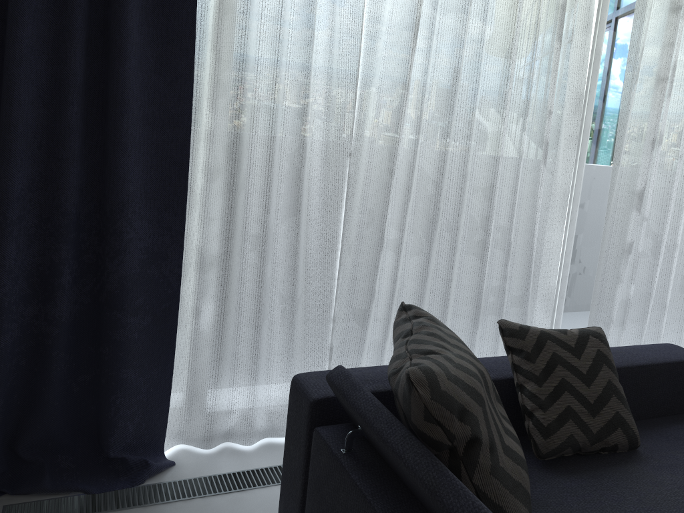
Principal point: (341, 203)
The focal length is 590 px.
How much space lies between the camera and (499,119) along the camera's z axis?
2.42m

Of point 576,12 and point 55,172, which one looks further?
point 576,12

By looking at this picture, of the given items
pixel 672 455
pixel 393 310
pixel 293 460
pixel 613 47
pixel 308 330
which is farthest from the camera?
pixel 613 47

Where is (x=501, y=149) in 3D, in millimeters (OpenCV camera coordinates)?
(660, -222, 2433)

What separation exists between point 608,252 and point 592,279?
1.01 feet

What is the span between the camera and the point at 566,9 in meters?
2.52

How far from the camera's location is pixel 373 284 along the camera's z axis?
229 cm

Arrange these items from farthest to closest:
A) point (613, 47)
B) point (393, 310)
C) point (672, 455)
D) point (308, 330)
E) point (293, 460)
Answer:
point (613, 47) > point (393, 310) > point (308, 330) > point (672, 455) > point (293, 460)

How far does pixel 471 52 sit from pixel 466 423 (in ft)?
5.24

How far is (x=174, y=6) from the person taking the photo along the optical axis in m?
1.83

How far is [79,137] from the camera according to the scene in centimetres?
177

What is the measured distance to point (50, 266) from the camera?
1.79m

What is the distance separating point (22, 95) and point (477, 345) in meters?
2.02

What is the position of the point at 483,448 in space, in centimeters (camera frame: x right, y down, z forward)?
(29, 50, 121)

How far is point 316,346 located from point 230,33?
3.91ft

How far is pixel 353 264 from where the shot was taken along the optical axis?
231 cm

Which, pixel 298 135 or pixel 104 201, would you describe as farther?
pixel 298 135

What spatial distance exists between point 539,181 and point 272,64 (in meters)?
1.27

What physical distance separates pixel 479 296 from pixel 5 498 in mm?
1834

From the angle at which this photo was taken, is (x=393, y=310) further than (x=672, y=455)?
Yes

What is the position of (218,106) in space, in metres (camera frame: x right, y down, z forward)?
(-0.42, -0.33, 2.01)

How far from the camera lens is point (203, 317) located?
6.92 feet

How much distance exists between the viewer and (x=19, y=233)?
172 cm
